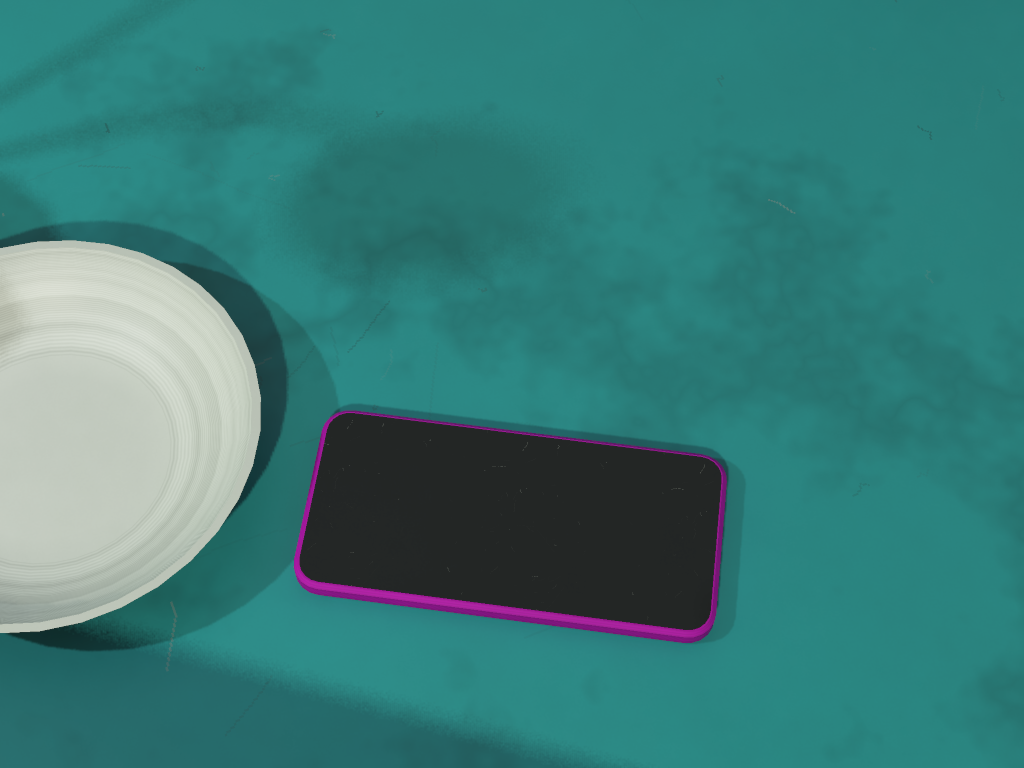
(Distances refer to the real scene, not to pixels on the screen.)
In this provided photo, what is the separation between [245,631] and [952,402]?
26.3 cm

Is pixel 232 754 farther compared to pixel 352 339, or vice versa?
pixel 352 339

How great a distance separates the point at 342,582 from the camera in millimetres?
570

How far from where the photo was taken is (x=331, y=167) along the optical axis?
2.185 feet

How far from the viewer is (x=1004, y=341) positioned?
63.1 cm

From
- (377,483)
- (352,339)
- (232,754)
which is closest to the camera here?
(232,754)

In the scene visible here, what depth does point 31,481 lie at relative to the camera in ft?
1.94

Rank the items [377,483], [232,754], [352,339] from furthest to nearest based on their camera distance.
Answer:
1. [352,339]
2. [377,483]
3. [232,754]

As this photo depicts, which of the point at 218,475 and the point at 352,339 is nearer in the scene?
the point at 218,475

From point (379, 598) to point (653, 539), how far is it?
0.309 feet

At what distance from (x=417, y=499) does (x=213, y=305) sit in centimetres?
10.0

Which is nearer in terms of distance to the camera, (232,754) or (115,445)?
(232,754)

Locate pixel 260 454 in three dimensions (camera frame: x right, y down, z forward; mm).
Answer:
(-88, 25, 603)

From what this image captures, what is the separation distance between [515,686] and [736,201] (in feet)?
0.70

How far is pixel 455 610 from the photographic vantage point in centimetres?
57.1

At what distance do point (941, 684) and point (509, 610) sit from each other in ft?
0.47

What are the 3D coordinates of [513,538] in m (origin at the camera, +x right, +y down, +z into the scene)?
(0.001, 0.052, 0.579)

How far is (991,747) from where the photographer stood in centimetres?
55.4

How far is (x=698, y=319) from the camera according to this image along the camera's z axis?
24.94 inches

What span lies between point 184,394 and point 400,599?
11.0 cm

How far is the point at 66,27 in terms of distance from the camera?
0.70m

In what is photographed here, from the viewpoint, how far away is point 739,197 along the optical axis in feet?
2.17

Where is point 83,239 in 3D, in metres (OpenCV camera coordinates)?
(-0.162, -0.055, 0.647)
